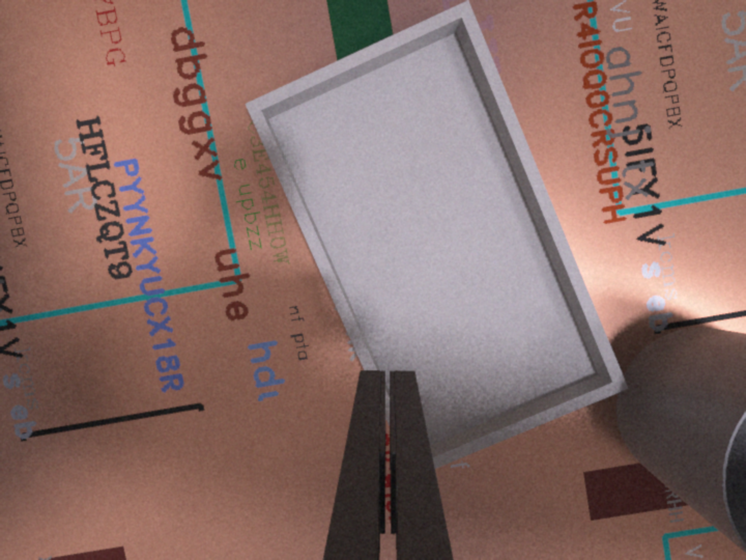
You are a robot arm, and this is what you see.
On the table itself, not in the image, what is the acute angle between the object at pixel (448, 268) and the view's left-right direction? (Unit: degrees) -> around 66 deg
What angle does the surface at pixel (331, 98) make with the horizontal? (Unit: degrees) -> around 1 deg
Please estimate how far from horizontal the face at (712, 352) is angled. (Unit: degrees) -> around 88 deg
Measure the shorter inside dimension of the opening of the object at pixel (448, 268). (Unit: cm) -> around 11 centimetres
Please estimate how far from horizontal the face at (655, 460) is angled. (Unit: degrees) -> around 88 deg
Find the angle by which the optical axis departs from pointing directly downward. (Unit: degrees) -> around 4 deg
